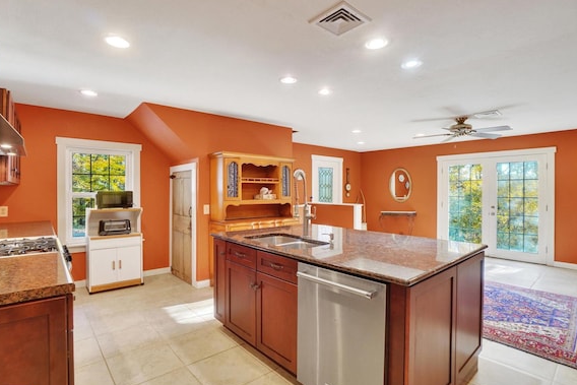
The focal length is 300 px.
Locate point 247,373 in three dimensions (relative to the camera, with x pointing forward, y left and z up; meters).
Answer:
(2.24, 0.30, -1.34)

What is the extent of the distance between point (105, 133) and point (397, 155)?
612 cm

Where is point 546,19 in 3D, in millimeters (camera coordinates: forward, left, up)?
(1839, -1545, 1036)

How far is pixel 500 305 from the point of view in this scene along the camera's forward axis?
3.57 meters

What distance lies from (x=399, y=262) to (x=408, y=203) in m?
5.82

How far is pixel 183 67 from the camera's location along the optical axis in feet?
8.47

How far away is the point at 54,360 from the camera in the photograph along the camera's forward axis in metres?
1.29

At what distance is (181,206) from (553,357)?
446 centimetres

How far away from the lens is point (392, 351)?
5.09ft

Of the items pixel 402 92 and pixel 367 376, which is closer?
pixel 367 376

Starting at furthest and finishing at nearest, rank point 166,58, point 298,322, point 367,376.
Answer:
point 166,58 → point 298,322 → point 367,376

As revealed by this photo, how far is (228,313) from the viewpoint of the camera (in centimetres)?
277

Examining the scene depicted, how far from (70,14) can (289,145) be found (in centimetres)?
366

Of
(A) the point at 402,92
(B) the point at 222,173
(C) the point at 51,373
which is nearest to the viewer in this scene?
(C) the point at 51,373

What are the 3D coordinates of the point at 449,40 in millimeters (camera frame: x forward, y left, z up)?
(2105, -1109, 1050)

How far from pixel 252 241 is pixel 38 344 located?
1472 millimetres

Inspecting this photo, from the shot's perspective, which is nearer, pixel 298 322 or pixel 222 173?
pixel 298 322

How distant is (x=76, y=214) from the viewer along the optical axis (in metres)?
4.20

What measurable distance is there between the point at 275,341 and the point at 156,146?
142 inches

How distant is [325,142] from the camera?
6630 millimetres

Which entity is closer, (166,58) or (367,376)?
(367,376)

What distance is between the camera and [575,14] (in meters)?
1.79

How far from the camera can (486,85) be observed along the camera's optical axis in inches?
118
